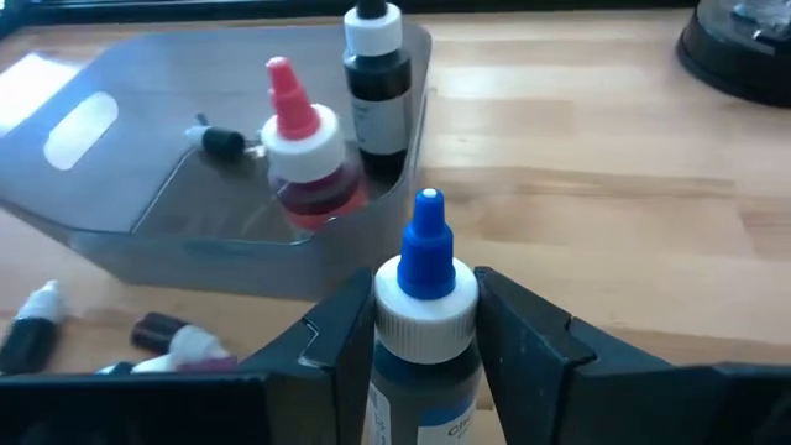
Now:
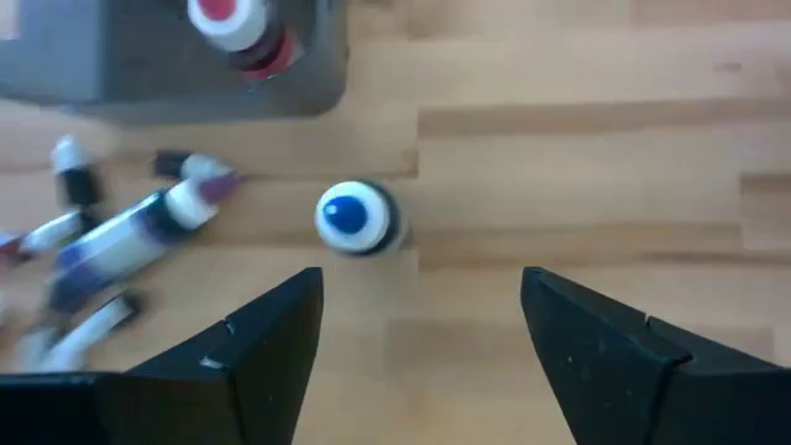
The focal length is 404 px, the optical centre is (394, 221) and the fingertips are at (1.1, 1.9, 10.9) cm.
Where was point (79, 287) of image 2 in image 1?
out of view
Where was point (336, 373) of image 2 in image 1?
out of view
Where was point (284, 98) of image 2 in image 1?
[331, 257]
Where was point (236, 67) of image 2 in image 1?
[288, 209]
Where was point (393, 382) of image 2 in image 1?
out of view
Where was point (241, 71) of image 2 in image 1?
[293, 215]
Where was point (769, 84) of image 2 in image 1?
out of view
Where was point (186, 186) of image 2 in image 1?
[168, 360]
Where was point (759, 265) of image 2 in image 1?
out of view
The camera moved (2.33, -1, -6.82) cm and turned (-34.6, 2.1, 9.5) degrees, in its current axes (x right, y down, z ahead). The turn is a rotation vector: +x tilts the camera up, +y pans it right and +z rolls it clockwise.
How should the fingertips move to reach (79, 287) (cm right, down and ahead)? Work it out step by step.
Match in image 1: out of view, so can't triangulate
Depth by eye ≈ 25.9 cm
Right of the camera ≈ -20.5 cm
Down from the camera ≈ 4.3 cm
Offset = (right, down, depth) − fingertips = (-20.5, 4.3, 25.9) − (1.1, 1.9, 10.9) = (-21.6, 2.4, 15.0) cm
Is that point where the fingertips would close? no
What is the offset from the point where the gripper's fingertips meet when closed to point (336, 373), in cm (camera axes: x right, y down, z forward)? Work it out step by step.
Match in image 1: out of view, so can't triangulate
Depth by eye ≈ 25.3 cm
Right of the camera = (x − centre x) × depth / focal length = (336 − 394) × 25.3 / 404 = -3.6 cm
Down from the camera = (y − centre y) × depth / focal length = (373 − 221) × 25.3 / 404 = 9.5 cm
Offset = (right, down, depth) − fingertips = (-3.6, 9.5, 25.3) − (1.1, 1.9, 10.9) = (-4.7, 7.6, 14.4) cm
Is that point where the fingertips would close? no
